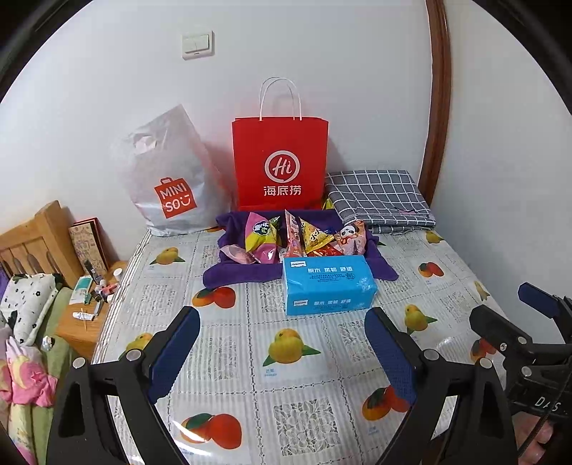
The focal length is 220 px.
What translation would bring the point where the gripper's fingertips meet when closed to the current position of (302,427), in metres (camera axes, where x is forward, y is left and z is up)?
(0.082, -0.027, -0.194)

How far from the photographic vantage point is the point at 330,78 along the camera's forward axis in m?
0.486

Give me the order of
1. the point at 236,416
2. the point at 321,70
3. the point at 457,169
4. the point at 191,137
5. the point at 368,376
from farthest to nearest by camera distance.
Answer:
the point at 457,169 > the point at 321,70 > the point at 191,137 > the point at 368,376 > the point at 236,416

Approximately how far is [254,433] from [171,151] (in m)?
0.514

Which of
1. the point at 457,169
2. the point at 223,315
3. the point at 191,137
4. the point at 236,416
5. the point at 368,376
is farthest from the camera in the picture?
the point at 457,169

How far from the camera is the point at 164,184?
45.0 centimetres

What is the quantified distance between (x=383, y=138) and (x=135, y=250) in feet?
2.715

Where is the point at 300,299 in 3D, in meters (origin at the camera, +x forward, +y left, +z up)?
(0.339, -0.029, -0.080)

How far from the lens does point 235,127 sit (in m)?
0.430

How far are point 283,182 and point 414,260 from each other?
1.251 feet

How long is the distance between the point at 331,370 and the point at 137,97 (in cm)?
79.9

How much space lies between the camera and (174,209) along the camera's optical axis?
487 mm

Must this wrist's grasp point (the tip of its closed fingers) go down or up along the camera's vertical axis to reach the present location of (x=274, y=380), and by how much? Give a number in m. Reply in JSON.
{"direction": "down", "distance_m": 0.149}

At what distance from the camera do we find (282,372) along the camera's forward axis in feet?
0.915

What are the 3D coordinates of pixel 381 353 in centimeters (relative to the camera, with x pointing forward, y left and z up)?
(8.9, -4.7, -5.0)

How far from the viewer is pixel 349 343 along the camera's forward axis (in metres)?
0.315

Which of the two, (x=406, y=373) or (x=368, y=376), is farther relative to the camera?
(x=368, y=376)

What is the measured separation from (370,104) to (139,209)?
2.437 ft

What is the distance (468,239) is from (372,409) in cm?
67.1

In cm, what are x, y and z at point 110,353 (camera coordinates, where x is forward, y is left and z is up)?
(26.1, 29.9, -18.3)

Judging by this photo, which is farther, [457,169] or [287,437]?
[457,169]

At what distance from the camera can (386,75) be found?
479 millimetres

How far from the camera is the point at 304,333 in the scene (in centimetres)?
33.3

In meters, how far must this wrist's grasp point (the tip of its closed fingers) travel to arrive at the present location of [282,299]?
0.266

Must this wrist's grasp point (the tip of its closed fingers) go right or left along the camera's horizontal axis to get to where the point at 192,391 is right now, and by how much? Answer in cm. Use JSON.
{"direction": "left", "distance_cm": 12.6}

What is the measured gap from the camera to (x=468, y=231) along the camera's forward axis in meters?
0.554
